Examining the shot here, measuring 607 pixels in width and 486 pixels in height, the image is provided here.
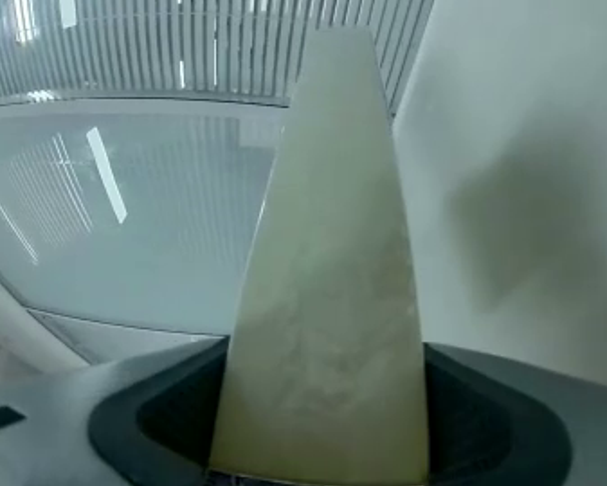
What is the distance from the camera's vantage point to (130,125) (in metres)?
0.50

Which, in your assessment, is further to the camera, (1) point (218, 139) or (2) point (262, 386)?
(1) point (218, 139)

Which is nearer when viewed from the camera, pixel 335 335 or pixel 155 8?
pixel 335 335

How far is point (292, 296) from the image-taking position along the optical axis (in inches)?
4.10

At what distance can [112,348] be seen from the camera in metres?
1.44

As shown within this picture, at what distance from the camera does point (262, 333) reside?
100mm

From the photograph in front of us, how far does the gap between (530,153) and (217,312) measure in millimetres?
1101

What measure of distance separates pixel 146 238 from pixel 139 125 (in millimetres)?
358

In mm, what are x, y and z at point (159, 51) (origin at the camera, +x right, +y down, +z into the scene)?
(-272, -335, 393)

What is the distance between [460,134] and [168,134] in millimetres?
545

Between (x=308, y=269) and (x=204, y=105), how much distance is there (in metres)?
0.49

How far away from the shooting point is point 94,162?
0.56 m

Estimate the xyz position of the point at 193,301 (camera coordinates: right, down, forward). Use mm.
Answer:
(-413, 226, 1010)

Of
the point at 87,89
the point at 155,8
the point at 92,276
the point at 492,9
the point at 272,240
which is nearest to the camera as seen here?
the point at 272,240

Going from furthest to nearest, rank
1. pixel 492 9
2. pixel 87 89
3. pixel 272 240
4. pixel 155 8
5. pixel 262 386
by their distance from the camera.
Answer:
pixel 87 89
pixel 155 8
pixel 492 9
pixel 272 240
pixel 262 386

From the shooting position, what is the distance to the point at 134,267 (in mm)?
849

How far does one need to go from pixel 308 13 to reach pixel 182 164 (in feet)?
1.35

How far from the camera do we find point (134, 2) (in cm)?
32.0

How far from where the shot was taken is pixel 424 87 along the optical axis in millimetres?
361

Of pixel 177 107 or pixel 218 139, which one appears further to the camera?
pixel 218 139

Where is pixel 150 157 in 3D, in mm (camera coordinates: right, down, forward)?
(-350, -183, 559)

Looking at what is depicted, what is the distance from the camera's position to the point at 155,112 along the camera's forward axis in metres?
0.47

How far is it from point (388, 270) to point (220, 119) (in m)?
0.52
